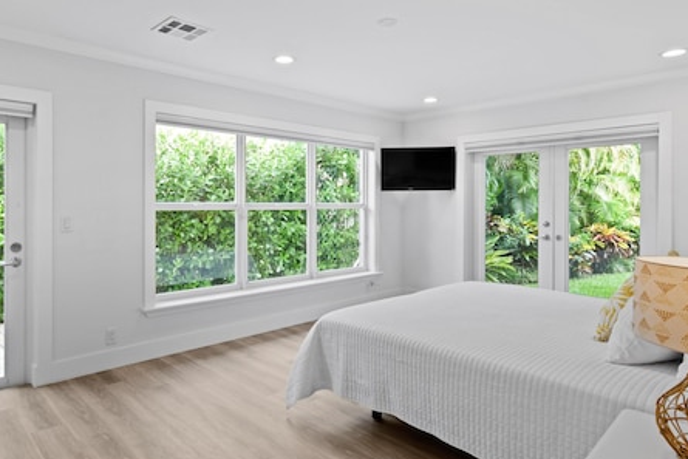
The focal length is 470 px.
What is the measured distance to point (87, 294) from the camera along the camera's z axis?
10.9 feet

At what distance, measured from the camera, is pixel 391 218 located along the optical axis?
19.9 ft

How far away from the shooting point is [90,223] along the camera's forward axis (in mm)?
3308

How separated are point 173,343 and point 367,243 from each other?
2.77 m

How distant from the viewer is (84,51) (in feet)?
10.4

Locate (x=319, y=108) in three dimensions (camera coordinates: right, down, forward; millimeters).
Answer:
(-280, -1310, 5012)

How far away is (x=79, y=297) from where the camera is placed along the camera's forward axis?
10.7 feet

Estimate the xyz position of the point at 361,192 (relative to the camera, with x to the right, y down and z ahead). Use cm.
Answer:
(19, -47, 584)

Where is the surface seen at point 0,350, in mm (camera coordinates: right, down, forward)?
(-2380, 835, 3071)

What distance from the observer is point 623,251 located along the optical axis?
15.6ft

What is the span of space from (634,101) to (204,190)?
3.93 metres

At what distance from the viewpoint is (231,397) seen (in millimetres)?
3042

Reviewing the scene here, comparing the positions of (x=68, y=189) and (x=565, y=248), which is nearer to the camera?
(x=68, y=189)

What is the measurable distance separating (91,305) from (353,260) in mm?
3162

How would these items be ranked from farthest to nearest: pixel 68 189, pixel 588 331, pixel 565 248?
pixel 565 248 > pixel 68 189 > pixel 588 331

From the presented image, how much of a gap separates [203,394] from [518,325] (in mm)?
1991

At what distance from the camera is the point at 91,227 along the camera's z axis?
10.9 feet

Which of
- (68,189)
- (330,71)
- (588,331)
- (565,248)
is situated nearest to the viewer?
(588,331)

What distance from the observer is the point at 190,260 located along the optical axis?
4102 mm

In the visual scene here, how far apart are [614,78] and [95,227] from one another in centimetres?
457

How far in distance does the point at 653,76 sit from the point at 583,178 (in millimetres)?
1079

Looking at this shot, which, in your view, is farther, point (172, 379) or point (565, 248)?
point (565, 248)

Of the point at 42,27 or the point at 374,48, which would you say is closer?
the point at 42,27
